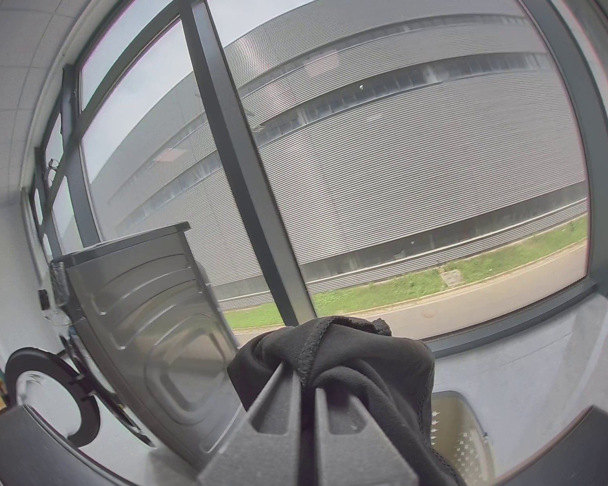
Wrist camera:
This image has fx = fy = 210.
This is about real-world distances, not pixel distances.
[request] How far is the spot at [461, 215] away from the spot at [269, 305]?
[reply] 850 mm
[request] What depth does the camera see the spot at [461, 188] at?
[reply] 585 mm
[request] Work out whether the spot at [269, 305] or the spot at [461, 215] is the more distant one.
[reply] the spot at [269, 305]
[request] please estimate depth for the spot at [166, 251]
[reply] 493 mm
